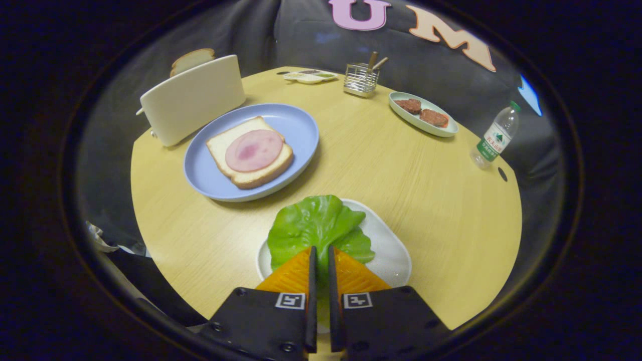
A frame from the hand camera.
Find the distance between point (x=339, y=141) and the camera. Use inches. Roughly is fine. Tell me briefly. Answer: I'd estimate 10in.
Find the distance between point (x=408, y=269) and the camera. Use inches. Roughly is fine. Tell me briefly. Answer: I'd estimate 6in.
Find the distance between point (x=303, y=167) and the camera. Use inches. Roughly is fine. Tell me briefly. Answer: I'd estimate 7in.
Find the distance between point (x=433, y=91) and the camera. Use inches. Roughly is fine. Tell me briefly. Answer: I'd estimate 16in.
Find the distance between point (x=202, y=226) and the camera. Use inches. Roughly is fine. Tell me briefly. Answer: I'd estimate 6in.
